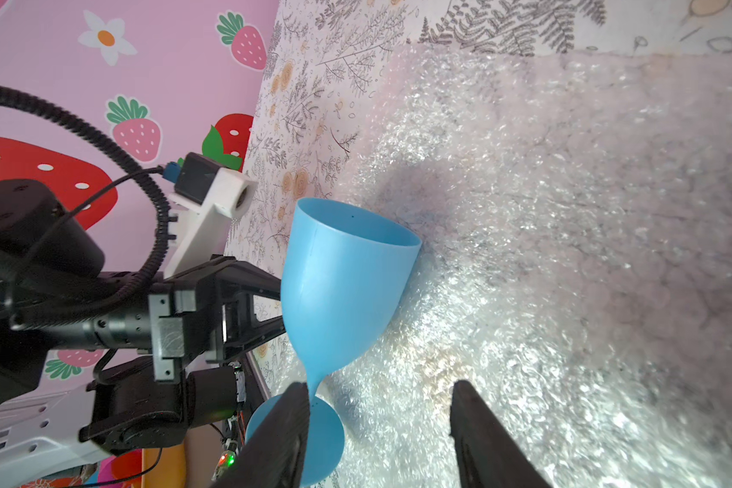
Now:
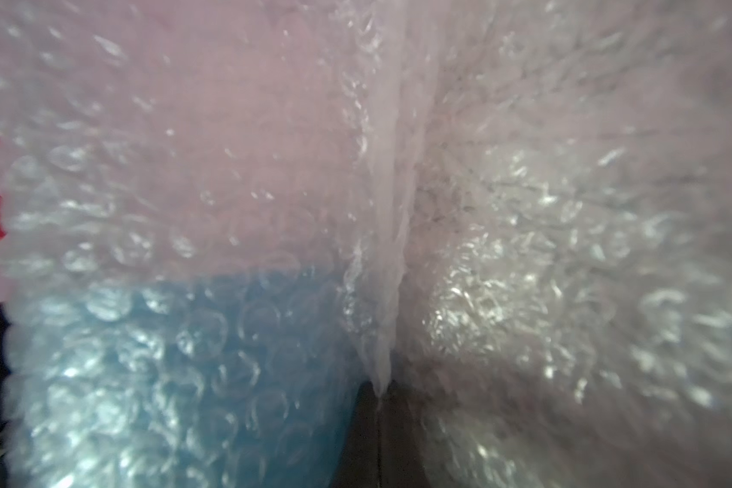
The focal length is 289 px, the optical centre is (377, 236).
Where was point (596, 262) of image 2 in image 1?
[727, 300]
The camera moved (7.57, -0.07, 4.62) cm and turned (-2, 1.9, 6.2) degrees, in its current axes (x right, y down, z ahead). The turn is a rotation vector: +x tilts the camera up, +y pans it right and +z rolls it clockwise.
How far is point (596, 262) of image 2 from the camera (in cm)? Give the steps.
Same point in image 1: (727, 300)
Lens distortion: small
Corrected for the turn = (727, 300) rotated by (2, -1.9, -6.2) degrees = (707, 251)
Disparity in x = 707 - 596 = 111 px
Pixels from centre = 707 - 377 = 330 px
Depth = (focal length × move right - pixels from centre × move ahead) / disparity = (289 × 7.57 - 330 × 4.62) / 111 = (2187.73 - 1524.6) / 111 = 663.13 / 111 = 6.0 cm
